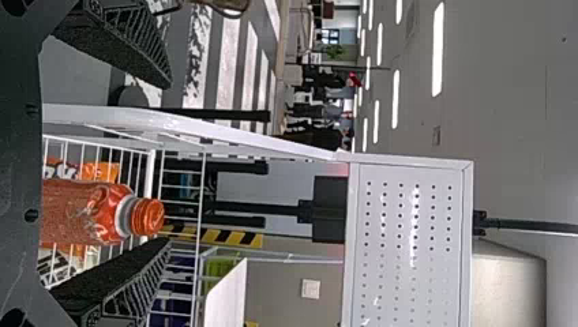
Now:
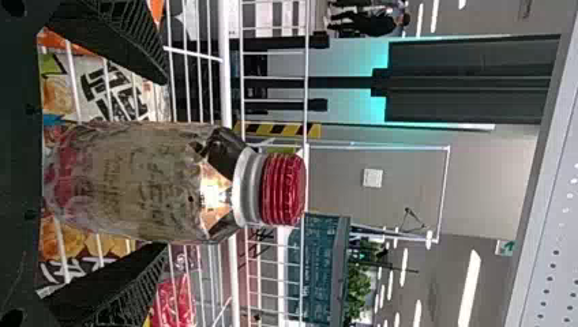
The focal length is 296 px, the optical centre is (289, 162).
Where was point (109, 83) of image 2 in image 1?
[51, 266]
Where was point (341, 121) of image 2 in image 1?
[281, 233]
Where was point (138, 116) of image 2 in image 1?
hidden
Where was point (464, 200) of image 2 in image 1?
hidden
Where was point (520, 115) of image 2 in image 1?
hidden
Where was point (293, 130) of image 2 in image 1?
[238, 238]
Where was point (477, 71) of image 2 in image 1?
hidden
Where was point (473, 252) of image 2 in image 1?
out of view
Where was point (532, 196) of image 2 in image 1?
out of view
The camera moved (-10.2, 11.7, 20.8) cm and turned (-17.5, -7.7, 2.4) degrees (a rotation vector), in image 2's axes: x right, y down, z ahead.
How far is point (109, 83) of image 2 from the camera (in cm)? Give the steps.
Same point in image 1: (51, 266)
Lens distortion: small
Corrected for the turn = (51, 266) rotated by (17.5, 7.7, -2.4) degrees = (123, 175)
Parallax in y = 175 − 83 = 92 px
Pixels from centre = 175 − 162 = 13 px
Depth = (focal length × move down − pixels from centre × move ahead) ÷ parallax = (296 × 11.7 − 13 × 20.8) ÷ 92 = (3463.2 − 270.4) ÷ 92 = 3192.8 ÷ 92 = 34.7 cm
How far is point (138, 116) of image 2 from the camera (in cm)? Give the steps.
Same point in image 1: hidden, so can't triangulate
Depth by eye ≈ 36.3 cm
